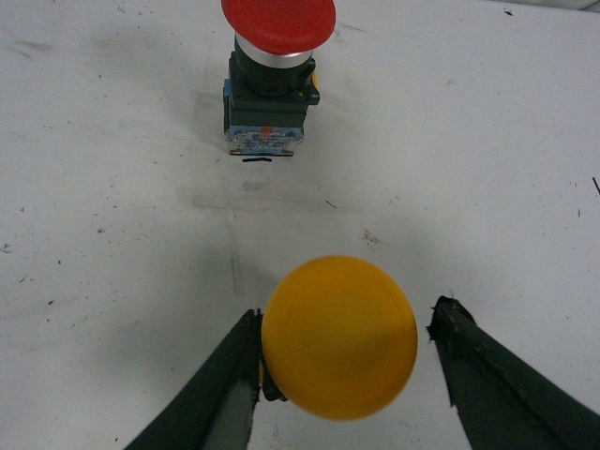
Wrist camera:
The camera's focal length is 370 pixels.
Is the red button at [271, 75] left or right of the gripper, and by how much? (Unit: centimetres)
1.9 centimeters left
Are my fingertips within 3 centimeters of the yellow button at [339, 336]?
Yes
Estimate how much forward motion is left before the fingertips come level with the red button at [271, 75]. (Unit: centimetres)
About 7.2 centimeters
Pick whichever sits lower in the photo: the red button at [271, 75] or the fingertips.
The fingertips
